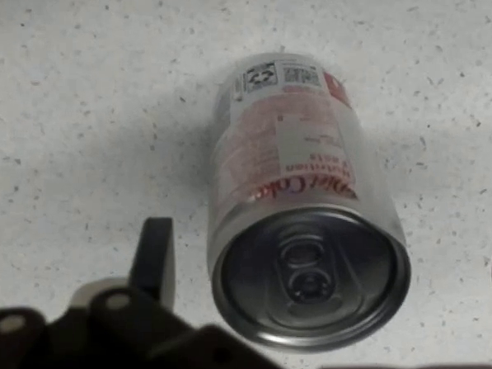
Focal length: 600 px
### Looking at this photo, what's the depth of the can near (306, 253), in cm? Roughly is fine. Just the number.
16

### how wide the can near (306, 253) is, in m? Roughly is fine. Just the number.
0.05

